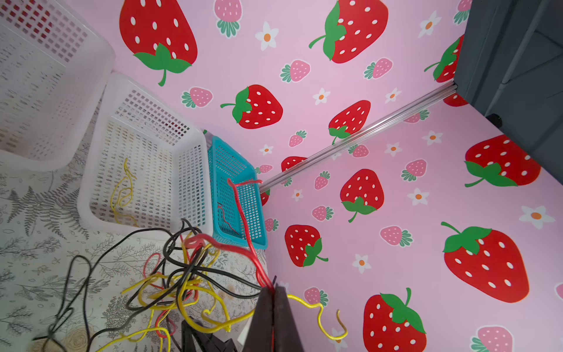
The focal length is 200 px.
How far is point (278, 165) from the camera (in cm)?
98.9
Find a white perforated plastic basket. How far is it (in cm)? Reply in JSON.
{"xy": [141, 132], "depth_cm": 54.4}
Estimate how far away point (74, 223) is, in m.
0.35
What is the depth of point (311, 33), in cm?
55.3
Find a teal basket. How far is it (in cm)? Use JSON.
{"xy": [229, 165], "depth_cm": 80.7}
